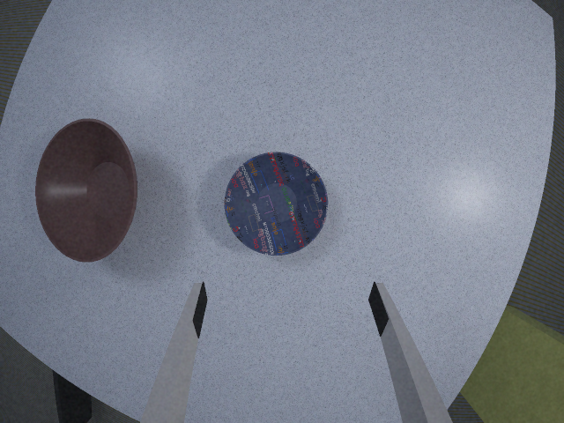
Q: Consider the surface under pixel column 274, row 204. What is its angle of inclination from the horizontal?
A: 0 degrees.
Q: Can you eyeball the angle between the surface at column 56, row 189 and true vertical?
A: 36 degrees.
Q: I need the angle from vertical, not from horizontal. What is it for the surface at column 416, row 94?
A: 90 degrees.
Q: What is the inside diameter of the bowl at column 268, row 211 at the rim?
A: 11 centimeters.
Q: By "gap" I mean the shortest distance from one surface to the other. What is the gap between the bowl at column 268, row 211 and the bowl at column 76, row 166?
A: 9 centimeters.
